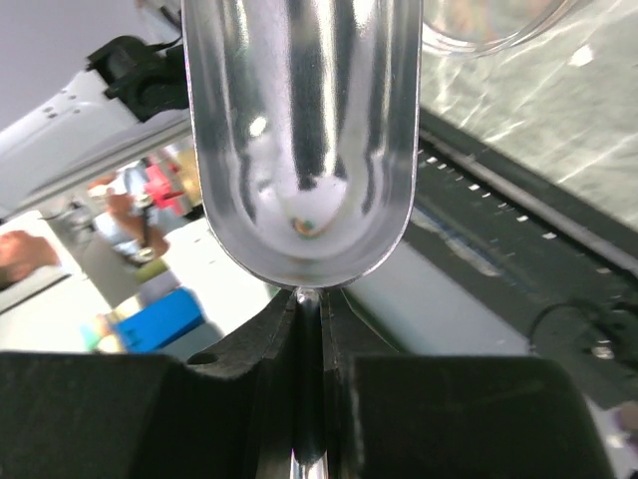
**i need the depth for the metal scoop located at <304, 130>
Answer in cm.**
10.6

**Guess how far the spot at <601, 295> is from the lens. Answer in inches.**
10.0

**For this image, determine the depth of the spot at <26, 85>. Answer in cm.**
64.0

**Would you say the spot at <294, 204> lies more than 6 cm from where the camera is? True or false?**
true

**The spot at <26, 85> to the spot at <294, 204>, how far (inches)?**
30.0

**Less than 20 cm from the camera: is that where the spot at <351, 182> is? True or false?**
true

